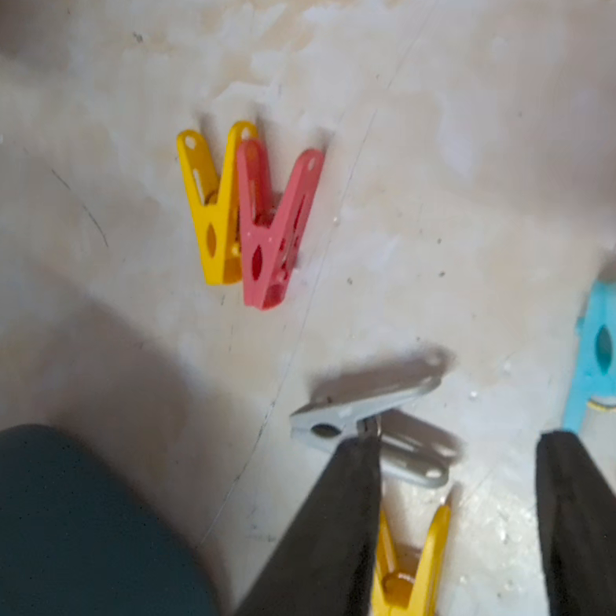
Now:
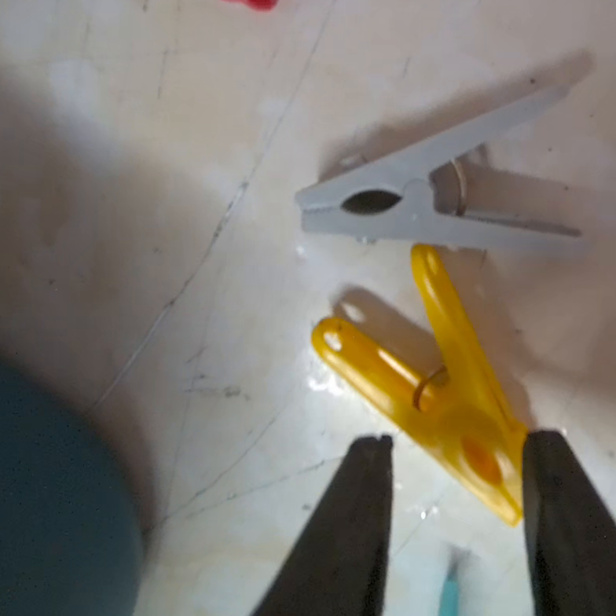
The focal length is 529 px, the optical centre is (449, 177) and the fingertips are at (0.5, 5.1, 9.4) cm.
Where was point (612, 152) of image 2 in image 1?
[468, 381]
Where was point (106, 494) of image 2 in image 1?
[203, 604]
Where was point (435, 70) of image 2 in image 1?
[366, 334]
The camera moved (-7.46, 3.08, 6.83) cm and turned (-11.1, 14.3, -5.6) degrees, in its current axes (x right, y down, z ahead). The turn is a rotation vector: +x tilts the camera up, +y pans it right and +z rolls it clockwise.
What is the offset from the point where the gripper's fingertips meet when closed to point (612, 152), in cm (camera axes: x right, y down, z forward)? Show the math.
Match in image 1: (468, 381)
Lens distortion: small
With the camera's turn undone = (468, 381) rotated by (11.1, -14.3, 5.6) degrees = (322, 268)
Shift in x = 322 − 612 = -290 px
Pixels from centre = 322 − 449 = -127 px
Depth = (focal length × move right − pixels from centre × move ahead) ÷ shift = (529 × (-7.46) − (-127) × 6.83) ÷ (-290) = (-3946.34 − (-867.41)) ÷ (-290) = -3078.93 ÷ (-290) = 10.6 cm
Right of the camera = (x − centre x) × depth ÷ focal length = (612 − 449) × 10.6 ÷ 529 = 3.3 cm
Down from the camera = (y − centre y) × depth ÷ focal length = (152 − 177) × 10.6 ÷ 529 = -0.5 cm
Offset = (right, down, depth) − fingertips = (3.3, -0.5, 10.6) − (0.5, 5.1, 9.4) = (2.8, -5.6, 1.2) cm
If I closed now, would that point be between the fingertips? no
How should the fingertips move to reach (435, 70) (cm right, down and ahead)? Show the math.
Match in image 1: (366, 334)
Lens distortion: small
With the camera's turn undone = (366, 334) rotated by (11.1, -14.3, 5.6) degrees = (217, 219)
Shift in x = 217 − 435 = -218 px
Pixels from centre = 217 − 449 = -232 px
Depth = (focal length × move right − pixels from centre × move ahead) ÷ shift = (529 × (-7.46) − (-232) × 6.83) ÷ (-218) = (-3946.34 − (-1584.56)) ÷ (-218) = -2361.78 ÷ (-218) = 10.8 cm
Right of the camera = (x − centre x) × depth ÷ focal length = (435 − 449) × 10.8 ÷ 529 = -0.3 cm
Down from the camera = (y − centre y) × depth ÷ focal length = (70 − 177) × 10.8 ÷ 529 = -2.2 cm
Offset = (right, down, depth) − fingertips = (-0.3, -2.2, 10.8) − (0.5, 5.1, 9.4) = (-0.8, -7.3, 1.4) cm
If I closed now, would that point be between the fingertips? no
